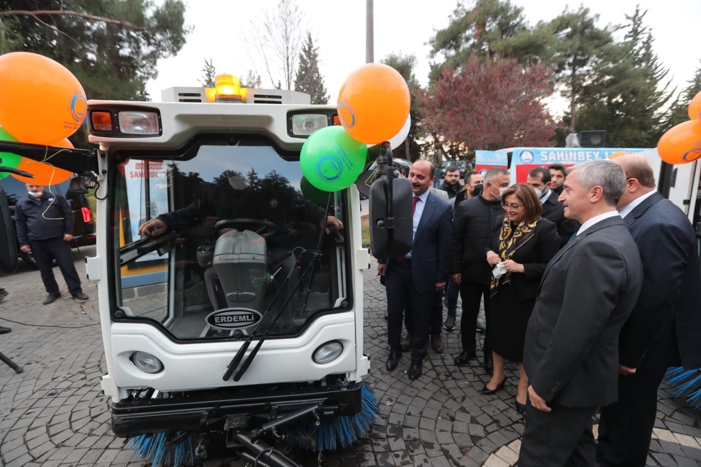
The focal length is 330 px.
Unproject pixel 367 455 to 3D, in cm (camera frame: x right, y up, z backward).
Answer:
(13, -166, -245)

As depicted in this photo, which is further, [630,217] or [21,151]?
[630,217]

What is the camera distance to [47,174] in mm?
2008

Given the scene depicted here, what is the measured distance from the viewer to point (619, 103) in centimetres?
2672

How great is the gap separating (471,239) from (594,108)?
1275 inches

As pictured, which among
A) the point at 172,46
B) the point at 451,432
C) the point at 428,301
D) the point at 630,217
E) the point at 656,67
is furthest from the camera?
the point at 656,67

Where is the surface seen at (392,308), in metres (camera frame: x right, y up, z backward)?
(0.45, -0.80, -3.51)

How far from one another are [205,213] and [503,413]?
2.96m

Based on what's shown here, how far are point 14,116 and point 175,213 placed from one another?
0.88 m

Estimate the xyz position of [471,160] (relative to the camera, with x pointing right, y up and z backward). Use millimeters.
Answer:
(7816, 4702, -21156)

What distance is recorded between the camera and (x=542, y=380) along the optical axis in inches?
65.1

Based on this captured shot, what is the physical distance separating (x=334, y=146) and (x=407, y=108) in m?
0.52

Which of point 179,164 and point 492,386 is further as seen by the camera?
point 492,386

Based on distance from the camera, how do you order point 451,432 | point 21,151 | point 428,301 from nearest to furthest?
point 21,151, point 451,432, point 428,301

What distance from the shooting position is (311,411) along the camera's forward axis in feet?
6.48

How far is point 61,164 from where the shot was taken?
5.76ft

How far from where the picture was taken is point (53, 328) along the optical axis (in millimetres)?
4734

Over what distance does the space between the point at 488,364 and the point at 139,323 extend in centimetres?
328

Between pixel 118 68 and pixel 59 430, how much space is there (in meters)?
9.02

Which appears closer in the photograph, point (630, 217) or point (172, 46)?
point (630, 217)

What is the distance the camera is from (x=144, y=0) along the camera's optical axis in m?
8.16

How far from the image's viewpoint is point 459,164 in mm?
19625

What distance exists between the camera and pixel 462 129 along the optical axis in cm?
1794
